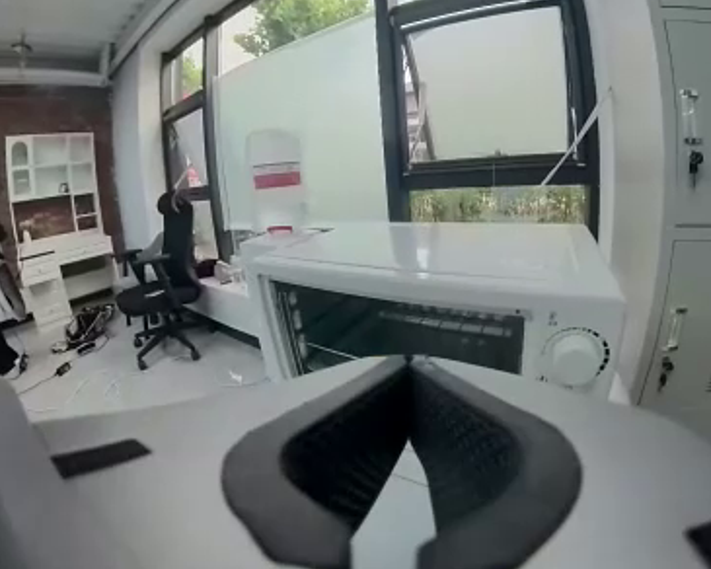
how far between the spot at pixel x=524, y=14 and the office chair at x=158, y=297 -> Around 2.75 m
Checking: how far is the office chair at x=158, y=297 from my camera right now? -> Around 1.96 m
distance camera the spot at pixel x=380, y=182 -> Around 1.57 m
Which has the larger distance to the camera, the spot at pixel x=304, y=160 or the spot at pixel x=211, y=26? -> The spot at pixel x=211, y=26
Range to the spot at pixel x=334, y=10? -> Around 1.34 m
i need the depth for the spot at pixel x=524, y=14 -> Around 0.84 m
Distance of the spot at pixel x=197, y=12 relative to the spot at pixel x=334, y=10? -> Around 1.50 m
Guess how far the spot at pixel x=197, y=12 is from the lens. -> Around 1.79 m
